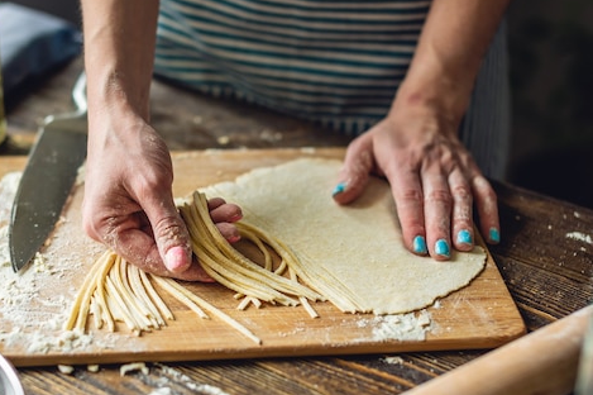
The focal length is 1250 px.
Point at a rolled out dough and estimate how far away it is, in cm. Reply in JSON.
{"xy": [345, 237], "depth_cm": 100.2}
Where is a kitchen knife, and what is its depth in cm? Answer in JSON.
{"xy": [48, 179], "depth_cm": 106.0}
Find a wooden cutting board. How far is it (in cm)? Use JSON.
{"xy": [185, 336], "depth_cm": 88.7}
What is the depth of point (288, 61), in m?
1.227
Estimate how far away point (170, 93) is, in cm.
126.7
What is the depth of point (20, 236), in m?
0.983
